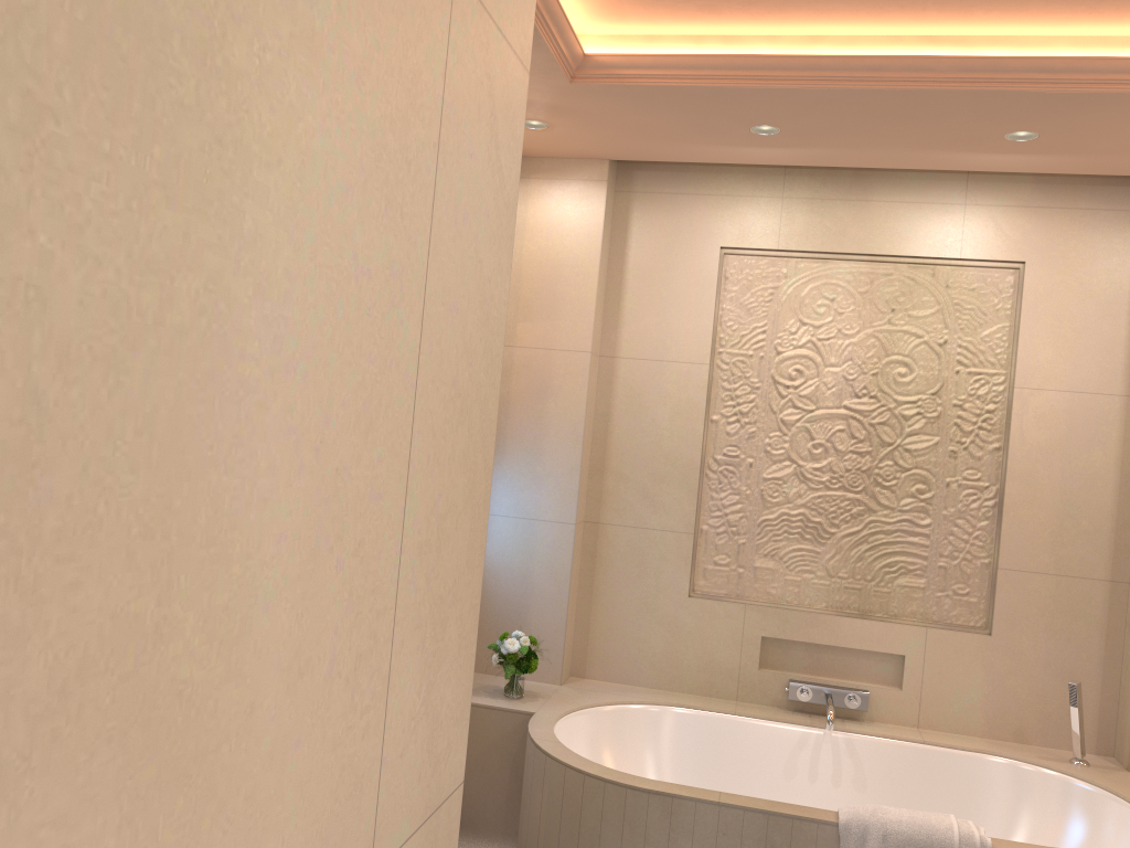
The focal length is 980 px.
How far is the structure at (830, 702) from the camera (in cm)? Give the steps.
Opposite edges: (787, 697), (868, 708)
Real size ≈ 28.7 cm
Size in pixels = √((868 − 787)² + (708 − 697)²) = 82 px
Distance = focal length × real size / size in pixels = 980 × 28.7 / 82 = 343.0 cm
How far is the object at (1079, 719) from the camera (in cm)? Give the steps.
Opposite edges: (1071, 682), (1079, 764)
Real size ≈ 27.3 cm
Size in pixels = √((1079 − 1071)² + (764 − 682)²) = 82 px
Distance = focal length × real size / size in pixels = 980 × 27.3 / 82 = 326.3 cm
